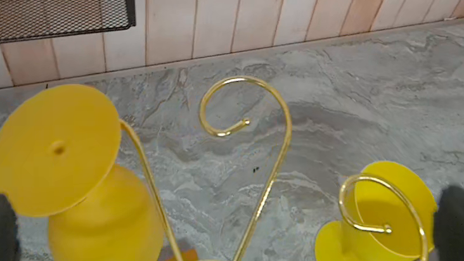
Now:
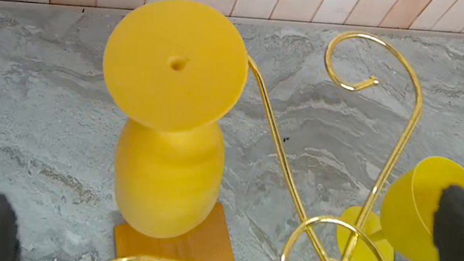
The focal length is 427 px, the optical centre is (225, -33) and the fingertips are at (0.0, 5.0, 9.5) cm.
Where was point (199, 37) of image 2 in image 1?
[75, 118]
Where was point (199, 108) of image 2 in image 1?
[75, 187]
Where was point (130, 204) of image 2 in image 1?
out of view
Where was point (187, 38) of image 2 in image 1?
[65, 122]
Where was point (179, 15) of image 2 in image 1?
[58, 101]
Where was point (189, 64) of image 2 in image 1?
[69, 147]
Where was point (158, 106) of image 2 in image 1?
[37, 194]
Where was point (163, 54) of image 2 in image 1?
[47, 142]
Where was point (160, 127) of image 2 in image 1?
[43, 212]
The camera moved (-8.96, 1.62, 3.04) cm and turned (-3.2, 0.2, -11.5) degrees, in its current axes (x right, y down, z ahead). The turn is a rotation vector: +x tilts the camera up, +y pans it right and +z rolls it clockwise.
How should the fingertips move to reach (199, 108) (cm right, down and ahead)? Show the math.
Same point in image 1: (75, 187)
Lens distortion: small
With the camera's turn undone = (75, 187) rotated by (3.2, -0.2, 11.5) degrees = (39, 125)
Shift in x = 39 - 199 = -160 px
Pixels from centre = 39 - 225 = -186 px
Depth = (focal length * move right - pixels from centre * move ahead) / shift = (427 * (-8.96) - (-186) * 3.04) / (-160) = (-3825.92 - (-565.44)) / (-160) = -3260.48 / (-160) = 20.4 cm
Right of the camera: about -1.3 cm
Down from the camera: about 6.3 cm
Offset = (right, down, depth) - fingertips = (-1.3, 6.3, 20.4) - (0.0, 5.0, 9.5) = (-1.3, 1.3, 10.9) cm
Between the fingers? no
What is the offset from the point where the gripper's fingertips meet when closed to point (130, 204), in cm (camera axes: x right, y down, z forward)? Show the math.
Same point in image 1: out of view, so can't triangulate
Depth by eye: about 28.1 cm
Right of the camera: about -6.3 cm
Down from the camera: about 14.6 cm
Offset = (right, down, depth) - fingertips = (-6.3, 14.6, 28.1) - (0.0, 5.0, 9.5) = (-6.3, 9.6, 18.6) cm
Between the fingers? no
